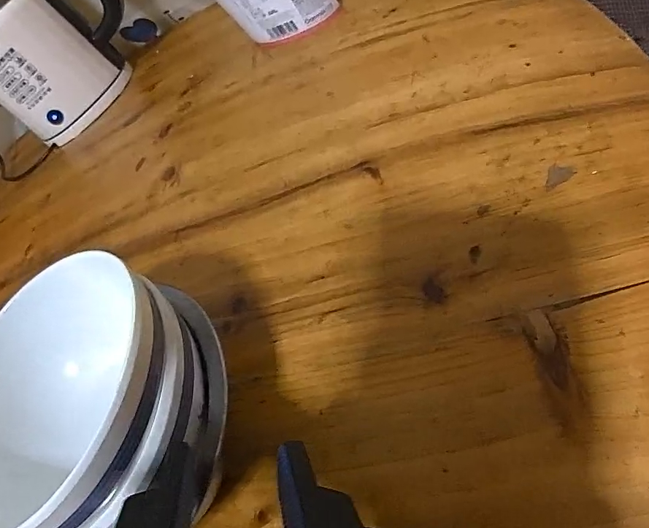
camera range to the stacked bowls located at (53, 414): 6 inches
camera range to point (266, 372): 7 inches
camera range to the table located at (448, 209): 7 inches
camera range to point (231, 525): 6 inches
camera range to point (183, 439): 5 inches
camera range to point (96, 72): 17 inches
